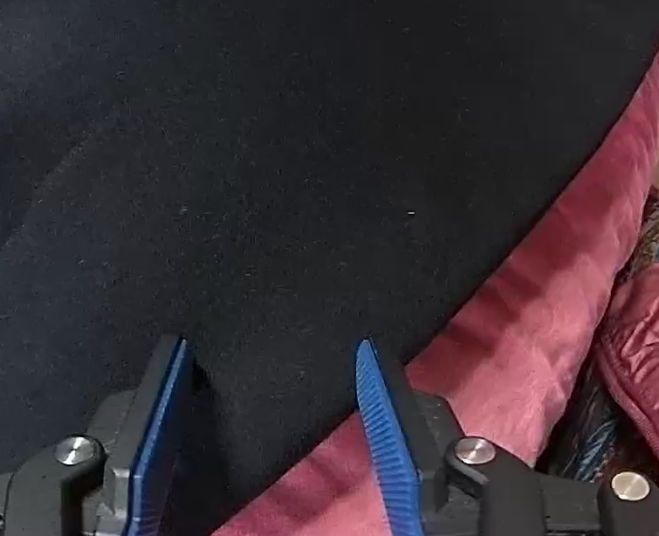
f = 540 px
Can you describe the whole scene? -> A large piece of black or very dark cloth fills most of the view, with pinkish-red fabric along its lower right edge. Two dark gripper fingers with blue ridged pads reach in from the bottom. At the far right there is more reddish fabric and a patch of dark, multicoloured patterned material.
Which is more close to camera, the spot at pixel (306, 463) or the spot at pixel (24, 495)? -> spot at pixel (24, 495)
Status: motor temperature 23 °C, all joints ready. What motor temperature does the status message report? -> 23 °C
Along the viewing direction, how far away is the spot at pixel (46, 345)? In millimeters, please. Number only. -> 113
depth of the spot located at (76, 84)
In millimeters, please. Number only. -> 124
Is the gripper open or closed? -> The gripper is open, with a clear gap between its two fingers.
For the log: distance between the spot located at (76, 84) and the spot at pixel (273, 426)? In millimeters, please. Number only. -> 102
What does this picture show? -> It shows a close-up view of fabric, mostly dark with some pinkish red, seen from just above a gripper's fingers.
